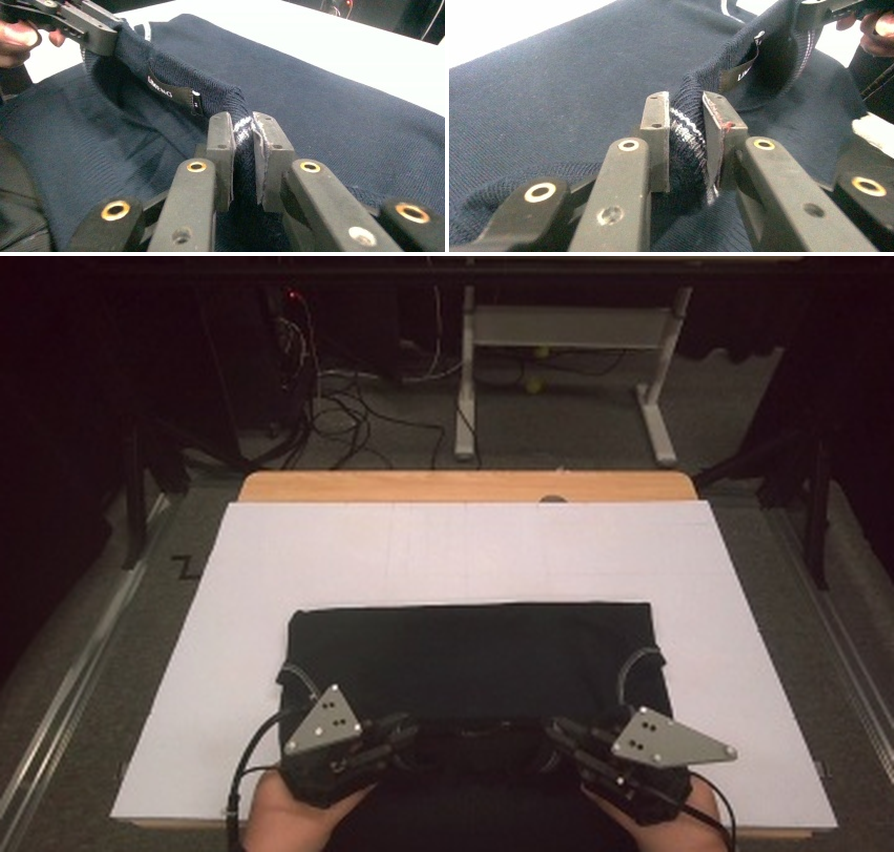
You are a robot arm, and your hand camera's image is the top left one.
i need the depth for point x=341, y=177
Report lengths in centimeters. 18.5 cm.
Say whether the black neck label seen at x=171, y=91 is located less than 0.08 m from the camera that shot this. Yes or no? No.
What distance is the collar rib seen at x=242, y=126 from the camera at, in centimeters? 10.5 cm.
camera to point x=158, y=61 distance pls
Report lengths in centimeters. 16.6 cm.
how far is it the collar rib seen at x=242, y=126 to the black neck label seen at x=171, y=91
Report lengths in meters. 0.076 m.
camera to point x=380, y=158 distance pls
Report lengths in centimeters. 19.6 cm.
